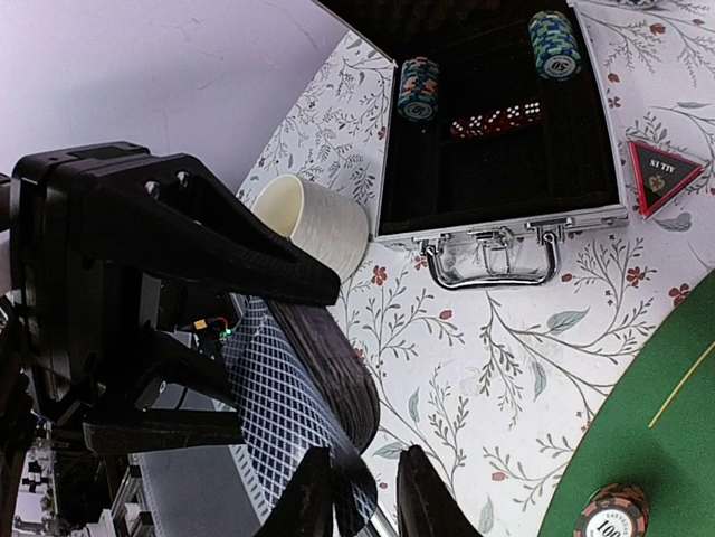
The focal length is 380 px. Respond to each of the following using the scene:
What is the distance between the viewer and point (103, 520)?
2.199ft

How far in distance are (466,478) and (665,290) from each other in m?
0.19

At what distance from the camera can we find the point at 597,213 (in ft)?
0.68

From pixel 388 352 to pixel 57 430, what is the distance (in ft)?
11.83

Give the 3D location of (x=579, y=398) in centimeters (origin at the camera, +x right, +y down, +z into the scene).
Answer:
(14.4, 8.7, 21.1)

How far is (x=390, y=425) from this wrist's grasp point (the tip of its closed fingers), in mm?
225

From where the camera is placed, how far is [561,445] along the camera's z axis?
0.686 ft

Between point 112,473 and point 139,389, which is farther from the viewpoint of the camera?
point 112,473

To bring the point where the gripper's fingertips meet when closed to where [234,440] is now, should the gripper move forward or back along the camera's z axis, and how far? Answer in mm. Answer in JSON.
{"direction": "forward", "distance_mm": 30}

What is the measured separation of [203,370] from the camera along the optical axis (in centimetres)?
14.7

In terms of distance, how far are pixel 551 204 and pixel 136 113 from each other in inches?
23.05

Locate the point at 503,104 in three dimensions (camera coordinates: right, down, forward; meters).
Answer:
(0.125, -0.139, 0.294)

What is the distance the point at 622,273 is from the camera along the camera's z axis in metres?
0.21

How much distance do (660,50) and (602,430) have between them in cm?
29.9

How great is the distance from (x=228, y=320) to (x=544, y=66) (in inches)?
18.78

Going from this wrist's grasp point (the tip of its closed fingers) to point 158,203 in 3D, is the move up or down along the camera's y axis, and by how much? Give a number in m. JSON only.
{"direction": "up", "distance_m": 0.069}

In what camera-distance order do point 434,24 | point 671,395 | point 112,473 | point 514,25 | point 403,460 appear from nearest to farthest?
point 403,460, point 671,395, point 514,25, point 434,24, point 112,473

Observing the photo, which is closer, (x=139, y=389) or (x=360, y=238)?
(x=139, y=389)

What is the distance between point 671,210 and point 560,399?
0.492 feet

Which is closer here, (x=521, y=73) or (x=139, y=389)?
(x=139, y=389)

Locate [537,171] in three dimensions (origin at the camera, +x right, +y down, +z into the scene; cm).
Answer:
(13.6, -7.2, 26.4)

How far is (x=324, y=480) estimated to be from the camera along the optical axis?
0.07 m

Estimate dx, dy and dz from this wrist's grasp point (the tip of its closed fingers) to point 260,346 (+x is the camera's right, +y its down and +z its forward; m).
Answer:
(-0.035, -0.025, 0.032)

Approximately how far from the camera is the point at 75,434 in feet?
8.13

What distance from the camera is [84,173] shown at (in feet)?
0.25

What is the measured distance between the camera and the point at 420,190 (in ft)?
1.07

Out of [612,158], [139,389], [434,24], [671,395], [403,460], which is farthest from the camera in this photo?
[434,24]
